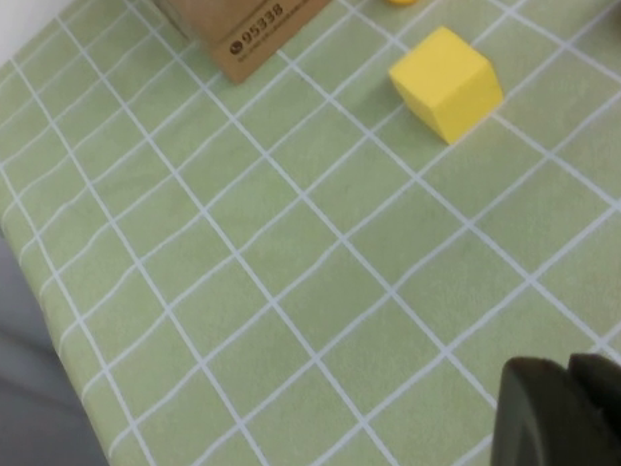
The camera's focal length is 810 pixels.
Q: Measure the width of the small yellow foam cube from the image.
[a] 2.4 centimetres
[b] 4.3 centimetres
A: [b] 4.3 centimetres
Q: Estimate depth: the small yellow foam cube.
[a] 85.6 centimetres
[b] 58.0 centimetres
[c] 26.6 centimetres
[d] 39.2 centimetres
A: [d] 39.2 centimetres
